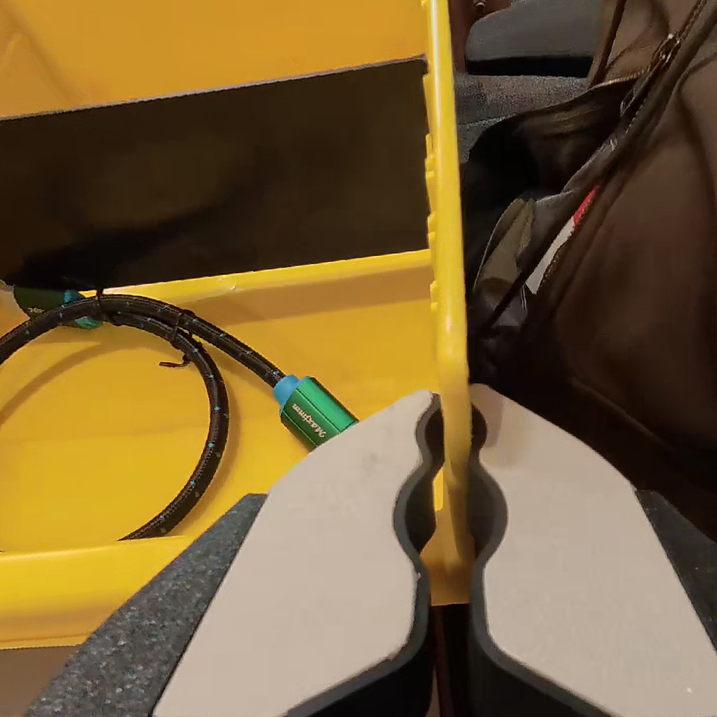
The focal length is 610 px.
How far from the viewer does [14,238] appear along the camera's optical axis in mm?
260

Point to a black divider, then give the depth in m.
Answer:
(168, 171), 0.231 m

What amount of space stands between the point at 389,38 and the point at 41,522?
10.46 inches

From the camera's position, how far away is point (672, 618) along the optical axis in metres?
0.07

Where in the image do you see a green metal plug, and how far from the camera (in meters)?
[317,414], 0.206 meters

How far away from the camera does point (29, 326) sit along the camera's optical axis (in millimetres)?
254

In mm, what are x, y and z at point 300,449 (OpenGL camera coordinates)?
(-18, -34, -219)

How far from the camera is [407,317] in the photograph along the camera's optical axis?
0.795 feet

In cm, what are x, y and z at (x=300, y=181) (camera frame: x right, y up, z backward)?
(-1.8, 6.0, -23.1)

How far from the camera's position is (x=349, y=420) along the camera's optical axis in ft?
0.67

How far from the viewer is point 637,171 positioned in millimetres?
215

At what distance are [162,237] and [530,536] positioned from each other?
0.689ft

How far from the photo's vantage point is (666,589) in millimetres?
70

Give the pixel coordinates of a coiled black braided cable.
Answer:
(74, 422)

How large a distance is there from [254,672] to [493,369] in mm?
248

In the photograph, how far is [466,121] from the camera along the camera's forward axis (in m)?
0.69
